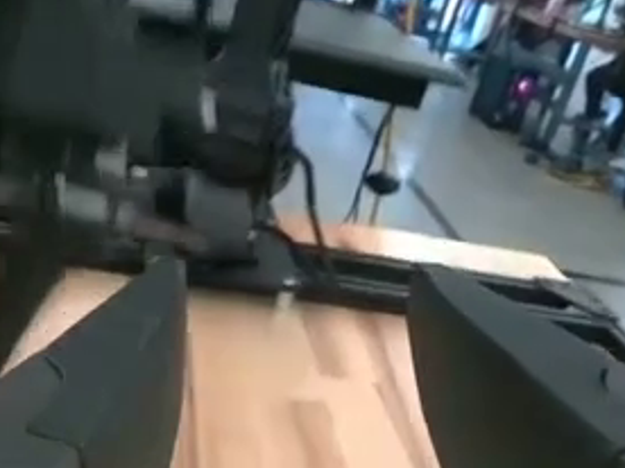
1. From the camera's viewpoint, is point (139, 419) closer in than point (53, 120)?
yes
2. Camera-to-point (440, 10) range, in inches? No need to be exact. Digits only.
203
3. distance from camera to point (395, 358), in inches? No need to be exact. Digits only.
23
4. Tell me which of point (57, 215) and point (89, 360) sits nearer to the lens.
point (89, 360)
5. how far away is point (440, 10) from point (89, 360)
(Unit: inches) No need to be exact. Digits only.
212
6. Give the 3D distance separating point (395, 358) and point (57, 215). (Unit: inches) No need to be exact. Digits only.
15
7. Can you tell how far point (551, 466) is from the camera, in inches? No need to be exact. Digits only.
3
